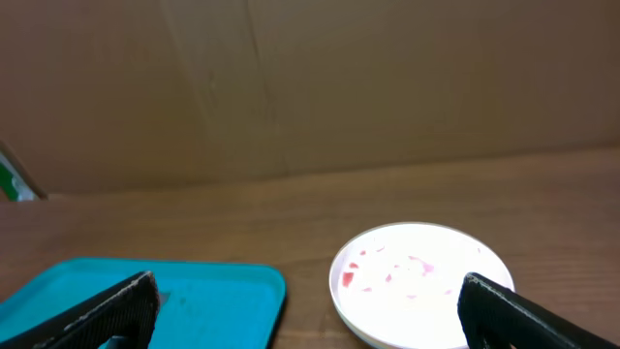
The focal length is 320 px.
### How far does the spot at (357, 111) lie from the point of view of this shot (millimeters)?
Around 592 mm.

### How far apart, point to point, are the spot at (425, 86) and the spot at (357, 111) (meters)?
Somewhere around 0.126 m.

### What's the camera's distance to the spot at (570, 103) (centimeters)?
Looks like 52.6 cm.

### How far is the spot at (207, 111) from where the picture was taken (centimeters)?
63.6 cm, roughly.

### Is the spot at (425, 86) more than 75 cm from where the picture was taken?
No.

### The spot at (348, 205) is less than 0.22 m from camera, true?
No.

